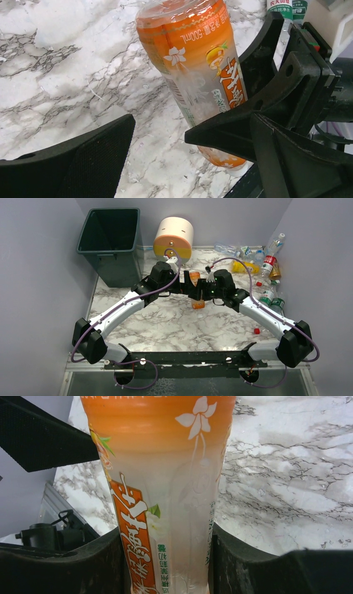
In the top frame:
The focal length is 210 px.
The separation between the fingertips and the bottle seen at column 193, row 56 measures 5 centimetres.
